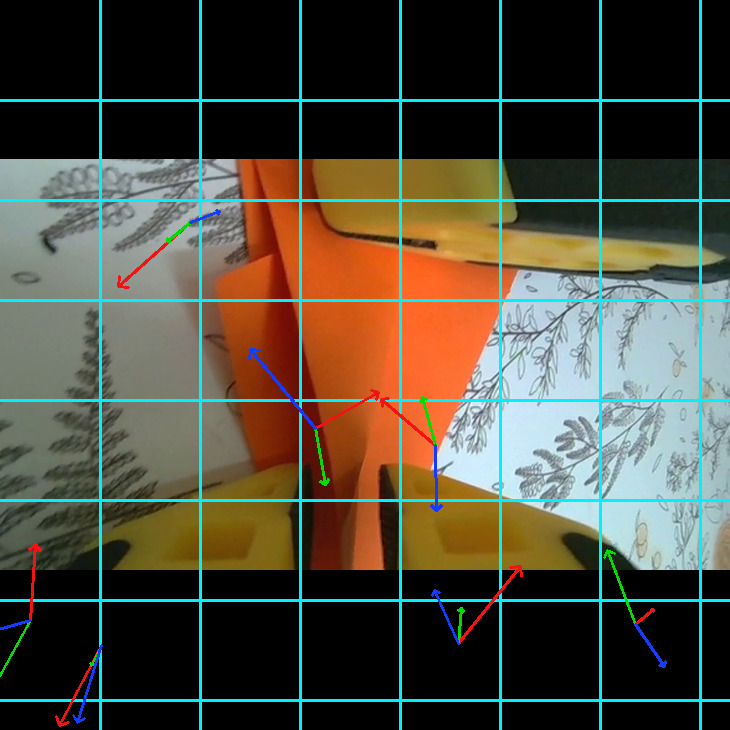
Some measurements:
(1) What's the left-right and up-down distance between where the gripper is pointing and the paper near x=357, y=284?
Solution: right 0.3 cm, up 3.2 cm
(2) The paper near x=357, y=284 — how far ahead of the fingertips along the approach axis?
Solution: 2.5 cm
